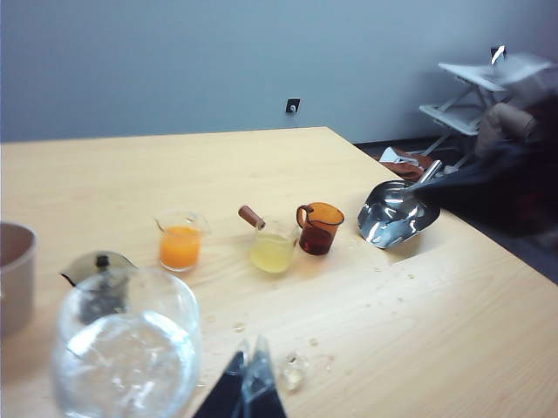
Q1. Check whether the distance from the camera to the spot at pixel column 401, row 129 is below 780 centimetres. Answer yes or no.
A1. Yes

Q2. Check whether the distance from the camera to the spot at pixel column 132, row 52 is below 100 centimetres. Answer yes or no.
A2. No

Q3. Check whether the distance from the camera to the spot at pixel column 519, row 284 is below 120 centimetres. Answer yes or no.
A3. Yes

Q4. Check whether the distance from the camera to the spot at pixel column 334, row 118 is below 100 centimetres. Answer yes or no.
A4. No

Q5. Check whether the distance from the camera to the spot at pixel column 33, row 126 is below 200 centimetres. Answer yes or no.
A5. Yes

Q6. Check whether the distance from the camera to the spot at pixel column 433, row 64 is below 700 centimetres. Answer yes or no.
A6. Yes

